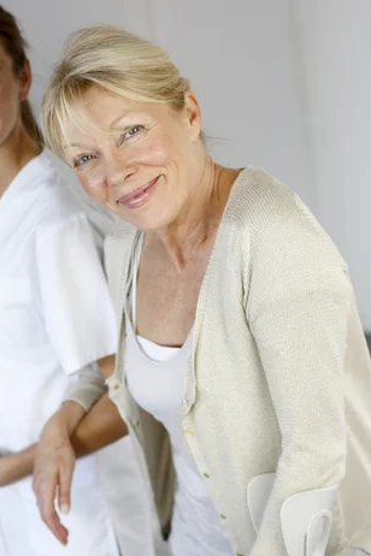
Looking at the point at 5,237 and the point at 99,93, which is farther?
the point at 5,237

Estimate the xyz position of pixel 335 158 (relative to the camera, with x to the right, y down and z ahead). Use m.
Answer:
(0.32, -0.26, 2.12)

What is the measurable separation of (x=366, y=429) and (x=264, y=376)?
0.16 meters

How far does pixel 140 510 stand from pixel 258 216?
0.72 m

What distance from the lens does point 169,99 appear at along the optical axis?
1.05 metres

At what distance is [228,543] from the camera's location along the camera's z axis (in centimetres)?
116

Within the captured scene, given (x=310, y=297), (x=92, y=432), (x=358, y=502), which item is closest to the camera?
(x=310, y=297)

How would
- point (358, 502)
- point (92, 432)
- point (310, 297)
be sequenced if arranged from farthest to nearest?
1. point (92, 432)
2. point (358, 502)
3. point (310, 297)

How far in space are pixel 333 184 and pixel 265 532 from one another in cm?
128

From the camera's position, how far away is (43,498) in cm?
127

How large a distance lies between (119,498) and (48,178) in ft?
1.64

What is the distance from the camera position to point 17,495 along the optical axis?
1.54m

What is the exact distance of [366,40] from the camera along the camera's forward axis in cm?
199

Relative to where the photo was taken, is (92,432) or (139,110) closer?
(139,110)

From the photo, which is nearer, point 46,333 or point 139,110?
point 139,110

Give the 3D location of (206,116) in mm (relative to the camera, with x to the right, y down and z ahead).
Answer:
(50, -387, 2354)

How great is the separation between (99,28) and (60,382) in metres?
0.59

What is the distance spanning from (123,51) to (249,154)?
128cm

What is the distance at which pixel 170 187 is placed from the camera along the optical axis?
3.49 feet

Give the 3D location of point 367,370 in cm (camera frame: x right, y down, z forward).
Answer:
(21, 10, 111)

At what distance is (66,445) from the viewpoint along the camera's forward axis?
4.27 ft

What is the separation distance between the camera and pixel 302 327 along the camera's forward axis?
0.92m

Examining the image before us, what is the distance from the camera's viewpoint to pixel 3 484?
4.83ft
